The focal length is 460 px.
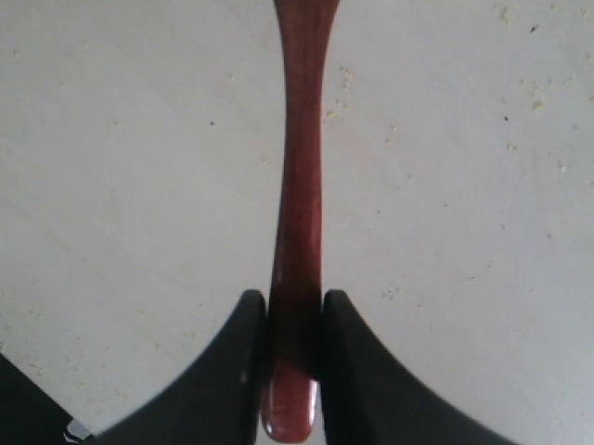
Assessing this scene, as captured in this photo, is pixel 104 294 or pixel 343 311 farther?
pixel 104 294

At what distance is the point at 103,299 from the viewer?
0.882ft

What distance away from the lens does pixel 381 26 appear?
0.221 metres

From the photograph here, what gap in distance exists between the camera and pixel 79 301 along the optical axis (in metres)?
0.269

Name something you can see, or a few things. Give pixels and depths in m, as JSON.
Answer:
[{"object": "slim reddish-brown wooden spoon", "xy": [299, 177], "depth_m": 0.107}]

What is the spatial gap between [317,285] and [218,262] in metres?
0.160

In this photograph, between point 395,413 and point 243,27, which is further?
point 243,27

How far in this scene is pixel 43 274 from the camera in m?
0.265

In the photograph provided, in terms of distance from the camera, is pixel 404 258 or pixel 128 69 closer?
pixel 128 69

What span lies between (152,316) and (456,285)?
17.7 cm

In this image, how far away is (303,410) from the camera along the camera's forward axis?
10.6 cm

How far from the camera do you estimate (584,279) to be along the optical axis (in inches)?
10.18

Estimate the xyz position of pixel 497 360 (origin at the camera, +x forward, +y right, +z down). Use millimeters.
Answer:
(275, 120, 94)

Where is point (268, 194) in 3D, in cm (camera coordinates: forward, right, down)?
(24.7, -1.4, -0.4)

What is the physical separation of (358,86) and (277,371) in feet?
0.531

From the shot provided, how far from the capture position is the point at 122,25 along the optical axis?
223 millimetres

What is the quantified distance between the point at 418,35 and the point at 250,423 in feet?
0.652

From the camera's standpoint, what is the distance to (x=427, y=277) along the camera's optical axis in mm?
260
